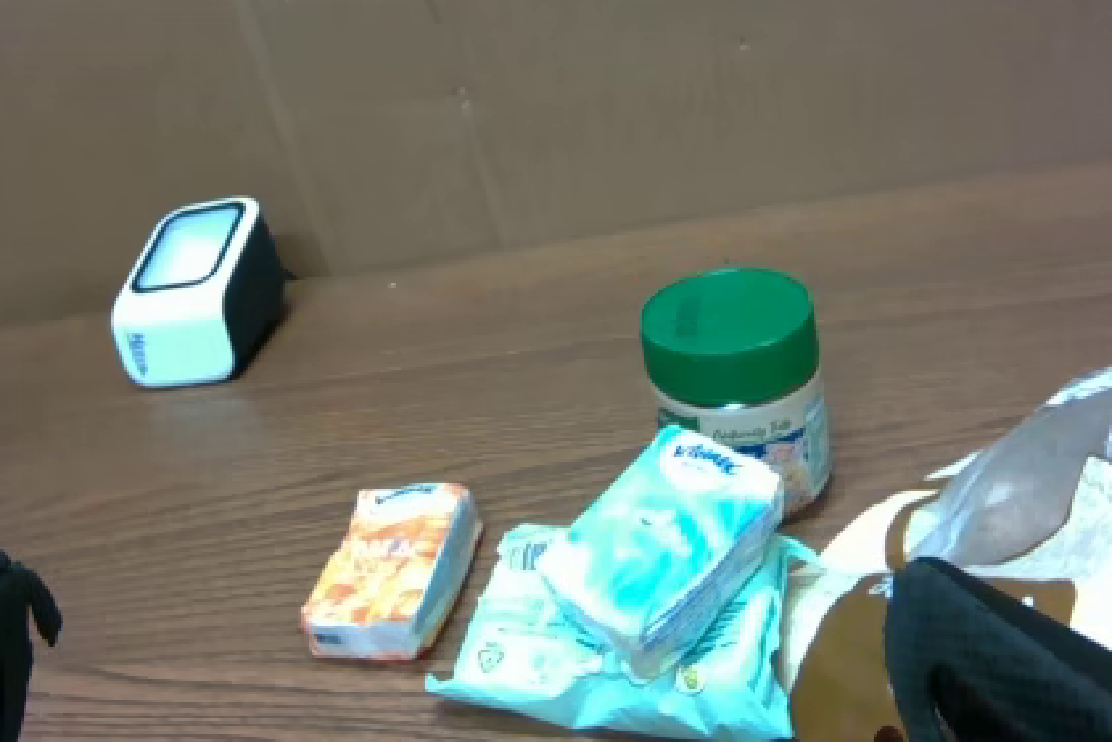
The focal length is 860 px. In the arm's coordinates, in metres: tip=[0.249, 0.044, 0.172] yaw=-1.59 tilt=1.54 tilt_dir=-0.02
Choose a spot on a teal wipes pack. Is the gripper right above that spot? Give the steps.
Teal wipes pack: at (542, 672)
Spot straight below the gripper: below the picture
Gap right in the picture ≈ -0.020 m
Gap up in the picture ≈ 0.126 m
Picture right, in the arm's axes = (cos(yaw), sin(yaw)) = (cos(-1.59), sin(-1.59)) = (-0.019, -1.000)
Picture up, in the arm's axes = (-sin(yaw), cos(yaw)) = (1.000, -0.019)
Move = gap right × picture right + gap up × picture up = -0.020 × (-0.019, -1.000) + 0.126 × (1.000, -0.019) = (0.126, 0.018) m
Goal = tip + move = (0.249, 0.044) + (0.126, 0.018) = (0.375, 0.062) m
Length of the move = √(0.126² + 0.018²) = 0.127 m
Lined up (within 0.02 m)? 0.127 ≥ 0.02, so no
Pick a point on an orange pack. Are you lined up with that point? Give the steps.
Orange pack: at (394, 574)
Spot straight below the gripper: below the picture
Gap right in the picture ≈ -0.075 m
Gap up in the picture ≈ 0.178 m
Picture right, in the arm's axes = (cos(yaw), sin(yaw)) = (cos(-1.59), sin(-1.59)) = (-0.019, -1.000)
Picture up, in the arm's axes = (-sin(yaw), cos(yaw)) = (1.000, -0.019)
Move = gap right × picture right + gap up × picture up = -0.075 × (-0.019, -1.000) + 0.178 × (1.000, -0.019) = (0.179, 0.072) m
Goal = tip + move = (0.249, 0.044) + (0.179, 0.072) = (0.428, 0.116) m
Length of the move = √(0.179² + 0.072²) = 0.193 m
Lined up (within 0.02 m)? 0.193 ≥ 0.02, so no
